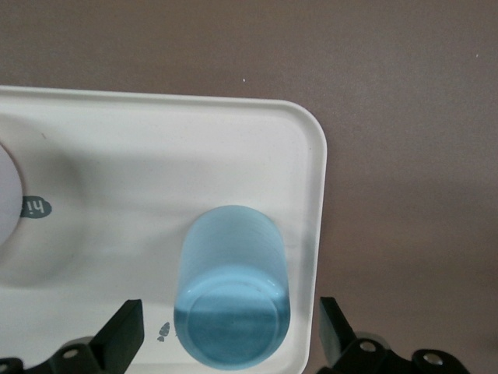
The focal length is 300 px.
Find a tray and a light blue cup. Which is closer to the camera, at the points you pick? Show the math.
Tray: at (123, 167), depth ≈ 20.3 cm
Light blue cup: at (232, 308), depth ≈ 13.3 cm
Depths: 13.3 < 20.3
Closer to the camera: light blue cup
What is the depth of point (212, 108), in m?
0.201
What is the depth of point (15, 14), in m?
0.184
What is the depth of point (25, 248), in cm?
20.7
